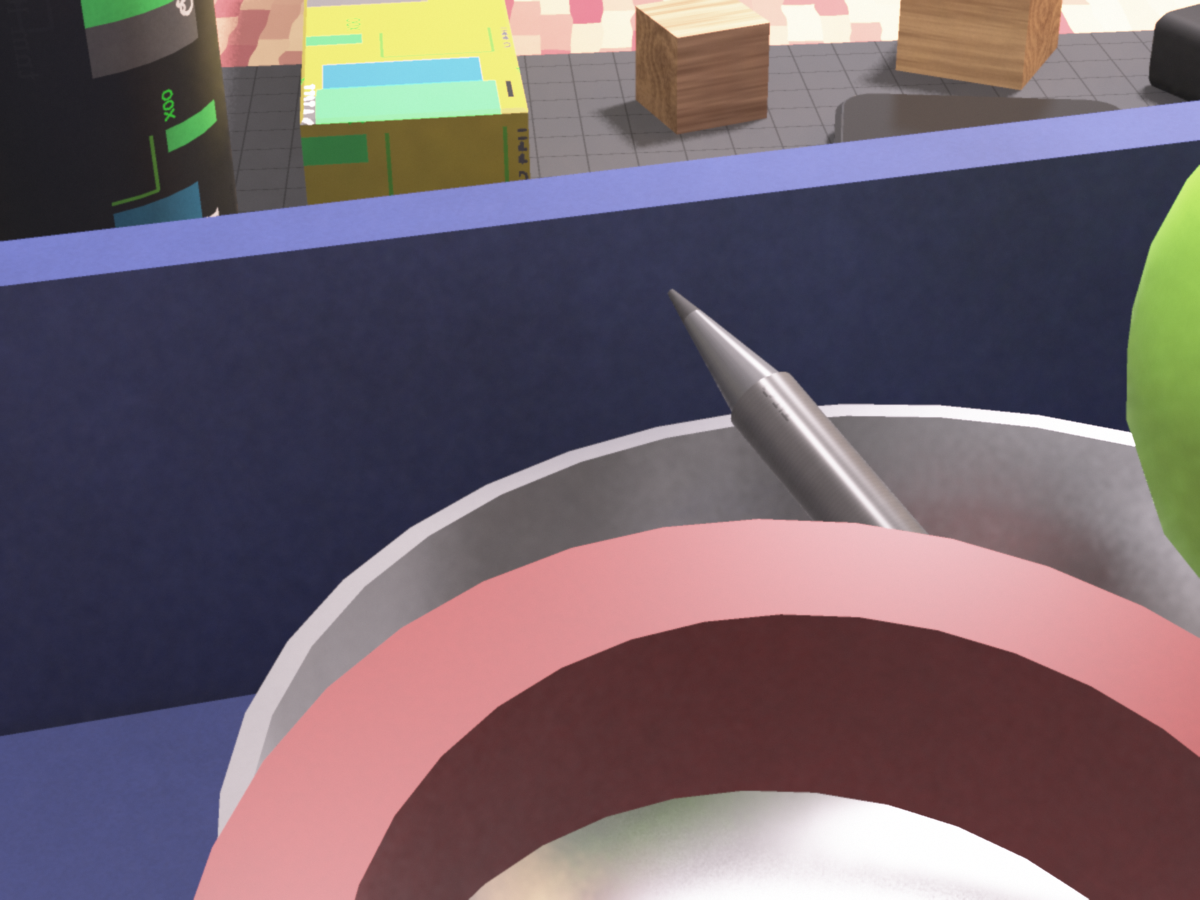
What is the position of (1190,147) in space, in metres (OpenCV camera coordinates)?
(0.086, -0.044, 0.297)

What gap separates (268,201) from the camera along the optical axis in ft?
1.513

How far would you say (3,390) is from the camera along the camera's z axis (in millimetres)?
269

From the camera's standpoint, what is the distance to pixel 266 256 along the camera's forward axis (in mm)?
269

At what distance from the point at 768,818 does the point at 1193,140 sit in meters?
0.117

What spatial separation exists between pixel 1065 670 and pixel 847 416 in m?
0.106

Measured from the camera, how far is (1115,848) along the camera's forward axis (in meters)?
0.175

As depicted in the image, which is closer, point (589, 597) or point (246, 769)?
point (589, 597)

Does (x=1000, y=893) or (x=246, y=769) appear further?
(x=1000, y=893)

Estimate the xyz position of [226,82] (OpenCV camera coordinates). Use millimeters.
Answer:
(-96, -95, 524)

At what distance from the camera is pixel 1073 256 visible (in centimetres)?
30.2

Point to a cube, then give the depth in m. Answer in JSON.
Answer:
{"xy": [701, 63], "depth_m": 0.484}

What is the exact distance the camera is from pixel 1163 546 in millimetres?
266

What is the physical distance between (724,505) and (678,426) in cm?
1.3

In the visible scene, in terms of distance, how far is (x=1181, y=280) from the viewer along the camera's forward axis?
20.1 centimetres

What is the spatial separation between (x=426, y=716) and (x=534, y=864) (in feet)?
0.326

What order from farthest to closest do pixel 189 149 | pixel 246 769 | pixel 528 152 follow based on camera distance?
pixel 528 152 > pixel 189 149 > pixel 246 769

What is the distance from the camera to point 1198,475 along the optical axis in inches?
7.86
